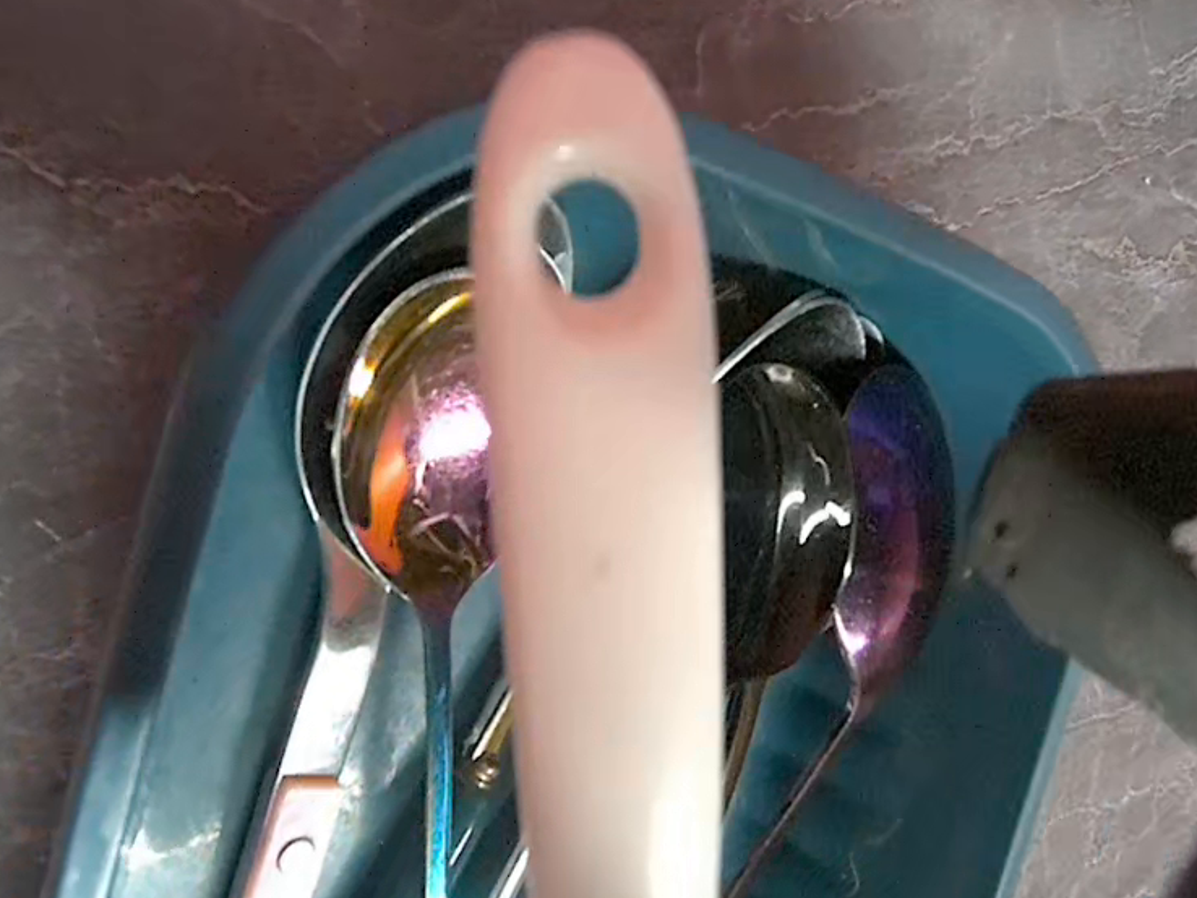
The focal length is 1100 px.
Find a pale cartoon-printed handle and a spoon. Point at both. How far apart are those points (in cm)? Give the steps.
Pale cartoon-printed handle: pixel (596, 370), depth ≈ 6.4 cm
Spoon: pixel (897, 430), depth ≈ 19.9 cm
Offset in the image plane ≈ 5.0 cm
Depth offset = 19.9 - 6.4 = 13.5 cm
Distance = √(offset in the image plane² + depth offset²) = √(5.0² + 13.5²) = 14.4 cm
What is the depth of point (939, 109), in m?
0.242
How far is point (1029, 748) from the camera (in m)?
0.202
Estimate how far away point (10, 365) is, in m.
0.157
